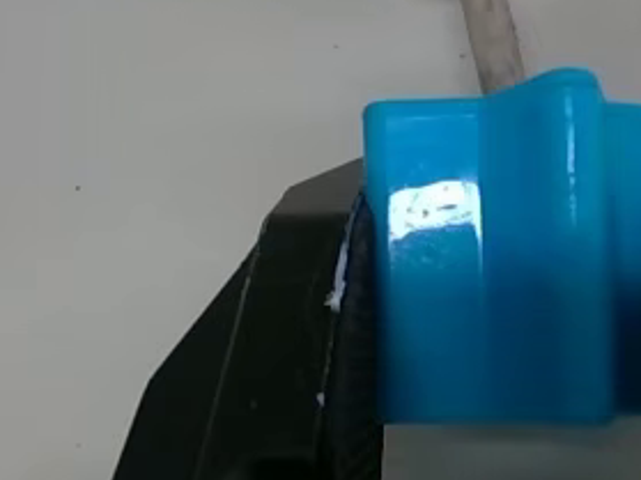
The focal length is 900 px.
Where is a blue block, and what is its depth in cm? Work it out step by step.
Location: (536, 207)
Edges: (529, 80), (543, 422)
Apparent span = √((543 − 529)² + (422 − 80)²) = 342 px
Real span ≈ 2.9 cm
Distance = focal length × real span ÷ apparent span = 900 × 2.9 ÷ 342 = 7.6 cm
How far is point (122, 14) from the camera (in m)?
0.115
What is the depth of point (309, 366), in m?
0.063
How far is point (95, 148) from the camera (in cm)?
10.8
